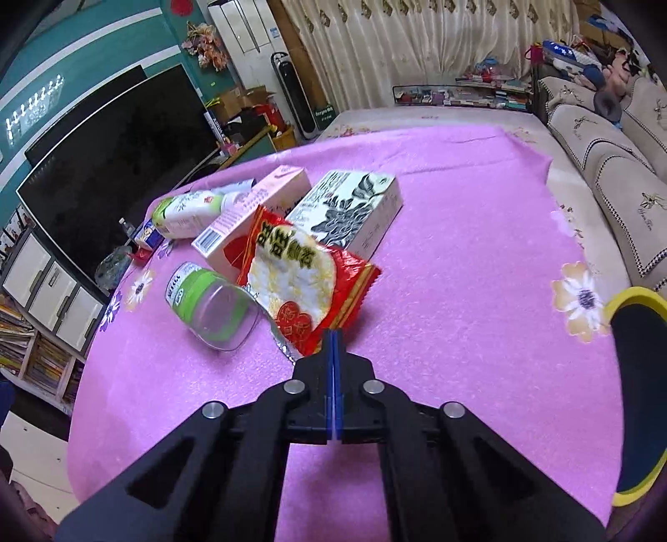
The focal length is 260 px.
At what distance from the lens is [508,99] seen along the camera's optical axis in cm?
133.6

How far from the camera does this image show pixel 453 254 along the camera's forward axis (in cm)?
17.2

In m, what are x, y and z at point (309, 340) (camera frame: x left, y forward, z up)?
(0.013, 0.145, -0.039)

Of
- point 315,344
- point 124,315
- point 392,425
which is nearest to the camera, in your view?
point 392,425

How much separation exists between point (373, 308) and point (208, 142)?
6.574ft

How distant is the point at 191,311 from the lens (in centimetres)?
15.6

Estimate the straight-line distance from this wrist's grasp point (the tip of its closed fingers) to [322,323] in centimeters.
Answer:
1.7

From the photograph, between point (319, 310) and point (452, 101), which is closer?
point (319, 310)

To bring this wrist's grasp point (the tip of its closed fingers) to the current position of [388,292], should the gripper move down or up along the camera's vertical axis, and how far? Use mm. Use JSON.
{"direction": "up", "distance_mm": 23}

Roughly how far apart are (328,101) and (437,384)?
2.844 metres

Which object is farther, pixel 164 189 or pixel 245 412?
pixel 164 189

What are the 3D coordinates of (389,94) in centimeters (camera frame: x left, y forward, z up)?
(-58.6, 204.8, 176.8)

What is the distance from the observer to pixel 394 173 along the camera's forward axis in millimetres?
244

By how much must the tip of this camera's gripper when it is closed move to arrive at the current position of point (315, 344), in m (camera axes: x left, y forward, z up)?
(0.010, 0.013, -0.004)

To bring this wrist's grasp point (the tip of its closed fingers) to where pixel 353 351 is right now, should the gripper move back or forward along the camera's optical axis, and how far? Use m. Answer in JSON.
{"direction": "forward", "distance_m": 0.024}

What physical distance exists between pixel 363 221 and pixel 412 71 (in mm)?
2604

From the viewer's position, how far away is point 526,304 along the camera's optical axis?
13.1 centimetres

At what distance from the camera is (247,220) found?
197 millimetres

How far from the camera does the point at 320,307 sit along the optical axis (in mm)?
146

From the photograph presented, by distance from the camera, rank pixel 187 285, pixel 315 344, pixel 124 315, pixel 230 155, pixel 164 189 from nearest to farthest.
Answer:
pixel 315 344 < pixel 187 285 < pixel 124 315 < pixel 164 189 < pixel 230 155

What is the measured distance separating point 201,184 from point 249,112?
1.806 meters

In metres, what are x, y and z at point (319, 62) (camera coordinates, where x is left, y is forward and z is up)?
(0.119, 1.937, 2.118)

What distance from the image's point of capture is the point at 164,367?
0.188 metres

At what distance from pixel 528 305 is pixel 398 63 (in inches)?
104.78

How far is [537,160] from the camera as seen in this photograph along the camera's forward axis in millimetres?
218

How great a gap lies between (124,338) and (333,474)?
282 millimetres

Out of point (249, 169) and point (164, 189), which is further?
point (164, 189)
